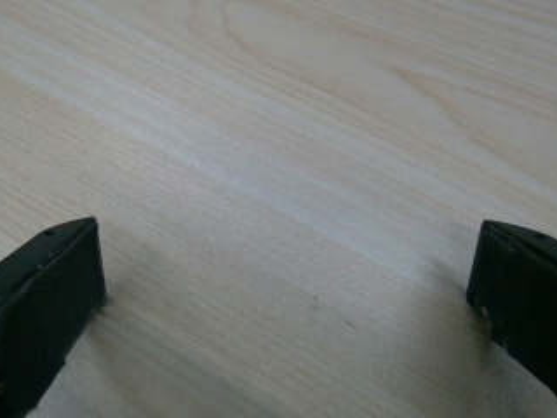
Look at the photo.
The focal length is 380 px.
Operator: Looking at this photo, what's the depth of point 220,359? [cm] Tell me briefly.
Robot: Looks like 9.0 centimetres.
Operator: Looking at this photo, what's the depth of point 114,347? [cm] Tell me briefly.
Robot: Looks like 9.0 centimetres.
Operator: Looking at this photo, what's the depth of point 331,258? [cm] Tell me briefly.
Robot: Looks like 10.4 centimetres.
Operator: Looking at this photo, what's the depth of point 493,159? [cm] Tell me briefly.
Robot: Looks like 12.2 centimetres.
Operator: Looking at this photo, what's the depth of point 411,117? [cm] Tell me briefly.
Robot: Looks like 12.7 centimetres.
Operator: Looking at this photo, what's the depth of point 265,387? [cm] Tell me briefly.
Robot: Looks like 8.8 centimetres.
